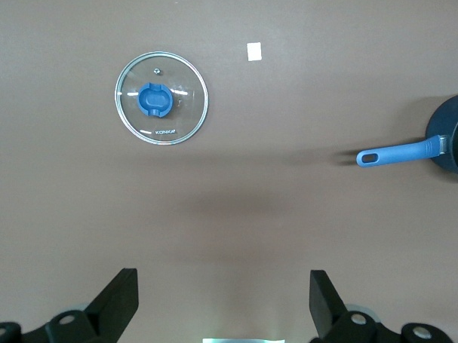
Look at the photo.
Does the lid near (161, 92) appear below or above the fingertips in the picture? The lid near (161, 92) appears above the fingertips in the picture.
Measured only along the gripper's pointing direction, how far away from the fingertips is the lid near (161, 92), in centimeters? 35.8 centimeters ahead.
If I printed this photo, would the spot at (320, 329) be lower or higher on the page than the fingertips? The spot at (320, 329) is lower in the photo.
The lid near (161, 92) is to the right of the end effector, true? No.
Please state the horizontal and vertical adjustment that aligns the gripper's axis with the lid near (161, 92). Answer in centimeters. Go 13.3 centimeters left and 15.8 centimeters up.
